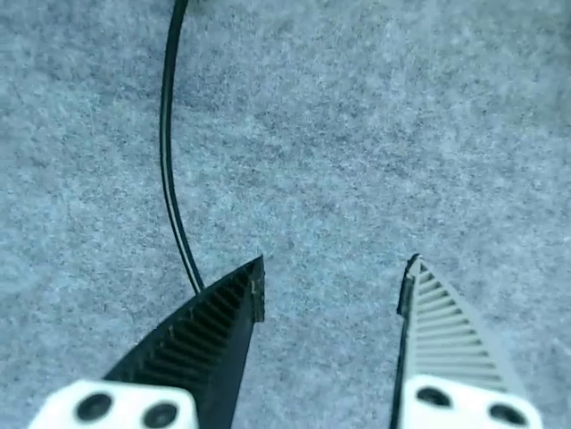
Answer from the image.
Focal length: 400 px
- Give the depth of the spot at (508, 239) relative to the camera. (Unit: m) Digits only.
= 0.164
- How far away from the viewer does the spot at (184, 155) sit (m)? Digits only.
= 0.162
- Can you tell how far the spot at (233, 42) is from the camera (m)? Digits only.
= 0.152
